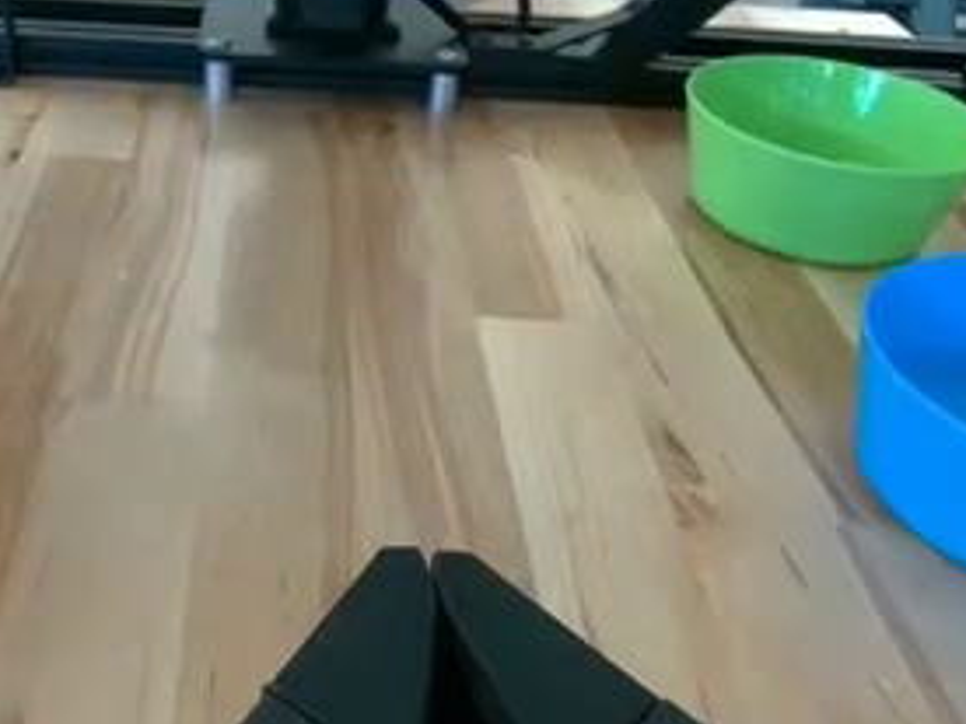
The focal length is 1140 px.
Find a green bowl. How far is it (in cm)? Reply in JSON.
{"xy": [789, 190], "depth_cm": 42.1}
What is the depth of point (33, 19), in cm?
55.1
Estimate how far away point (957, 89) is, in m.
0.570
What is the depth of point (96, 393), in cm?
34.3
